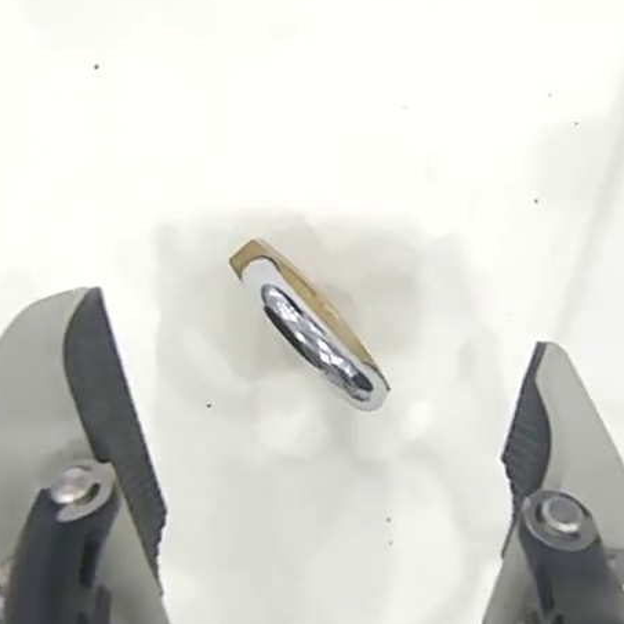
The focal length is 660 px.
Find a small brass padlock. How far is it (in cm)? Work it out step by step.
Position in the image: (305, 322)
Opposite edges: (242, 247), (382, 403)
Apparent size = √((382 − 242)² + (403 − 247)²) = 210 px
True size ≈ 4.7 cm
Distance = focal length × true size ÷ apparent size = 660 × 4.7 ÷ 210 = 14.8 cm
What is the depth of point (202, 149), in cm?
16.6
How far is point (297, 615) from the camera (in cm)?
19.1
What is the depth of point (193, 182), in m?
0.167
